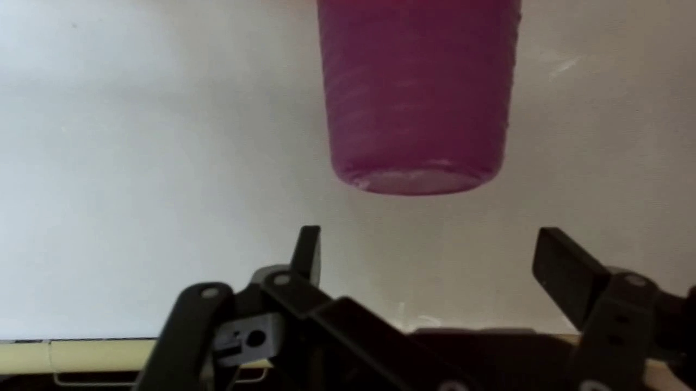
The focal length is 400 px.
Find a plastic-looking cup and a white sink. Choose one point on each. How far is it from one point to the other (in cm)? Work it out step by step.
Plastic-looking cup: at (419, 97), depth ≈ 11.1 cm
White sink: at (162, 218), depth ≈ 20.4 cm
Gap across the image ≈ 12.1 cm
Depth gap = 20.4 − 11.1 = 9.3 cm
Straight-line distance = √(gap across the image² + depth gap²) = √(12.1² + 9.3²) = 15.3 cm
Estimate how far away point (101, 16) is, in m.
0.19
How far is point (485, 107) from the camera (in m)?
0.12
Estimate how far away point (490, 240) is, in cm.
22.5
